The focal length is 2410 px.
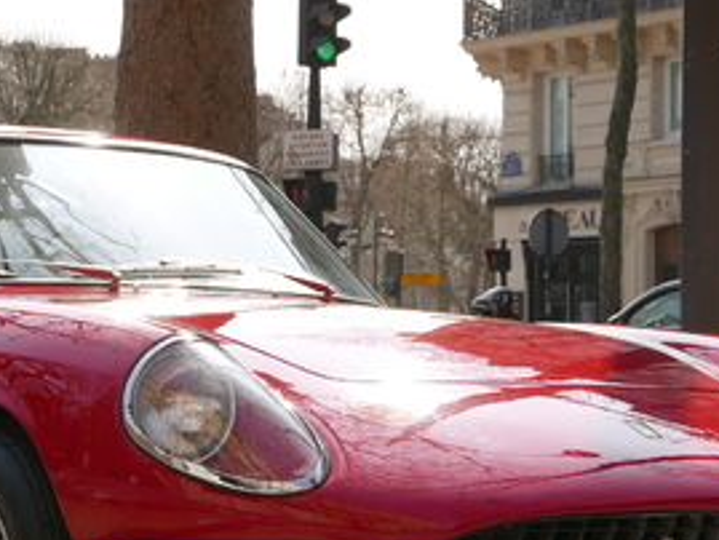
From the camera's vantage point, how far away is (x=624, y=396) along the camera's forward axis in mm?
5005

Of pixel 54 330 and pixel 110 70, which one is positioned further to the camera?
pixel 110 70

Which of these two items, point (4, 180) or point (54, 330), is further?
point (4, 180)

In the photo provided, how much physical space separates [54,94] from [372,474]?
61.2 metres

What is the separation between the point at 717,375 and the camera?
543 centimetres

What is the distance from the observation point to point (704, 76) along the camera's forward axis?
7581 mm

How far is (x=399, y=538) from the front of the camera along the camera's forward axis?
4351 mm

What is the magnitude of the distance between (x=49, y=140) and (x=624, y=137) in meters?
23.0

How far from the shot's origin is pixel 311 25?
60.1 feet

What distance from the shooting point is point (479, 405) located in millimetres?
4776

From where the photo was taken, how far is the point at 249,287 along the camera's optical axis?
5.86m

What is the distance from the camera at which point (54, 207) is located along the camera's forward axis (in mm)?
5973

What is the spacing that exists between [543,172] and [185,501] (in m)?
44.6

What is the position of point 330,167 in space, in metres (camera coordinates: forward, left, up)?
(19.87, 0.24, 0.85)

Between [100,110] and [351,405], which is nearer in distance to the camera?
[351,405]

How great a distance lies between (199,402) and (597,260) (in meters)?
42.1

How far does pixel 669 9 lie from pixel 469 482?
40906 millimetres

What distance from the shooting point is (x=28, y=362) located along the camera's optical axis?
15.6 feet

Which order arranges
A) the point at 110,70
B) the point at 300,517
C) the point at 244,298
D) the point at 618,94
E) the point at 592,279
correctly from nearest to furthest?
the point at 300,517, the point at 244,298, the point at 618,94, the point at 592,279, the point at 110,70

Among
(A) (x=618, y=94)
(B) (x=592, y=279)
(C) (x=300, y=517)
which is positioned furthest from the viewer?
(B) (x=592, y=279)

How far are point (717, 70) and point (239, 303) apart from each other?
2.60 m

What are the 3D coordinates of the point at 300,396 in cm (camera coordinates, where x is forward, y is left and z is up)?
(463, 11, -24)

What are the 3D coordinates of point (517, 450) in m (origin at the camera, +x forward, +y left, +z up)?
(4.58, -0.30, -0.34)
